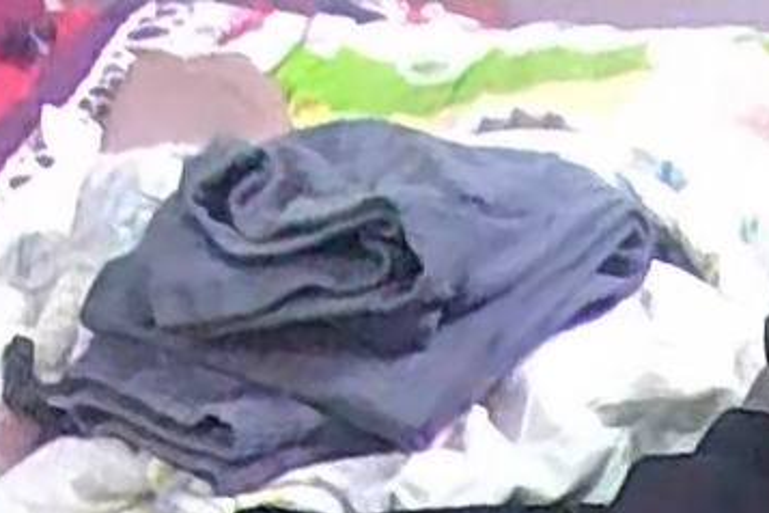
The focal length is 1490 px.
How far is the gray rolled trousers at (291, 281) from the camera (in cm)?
81.7
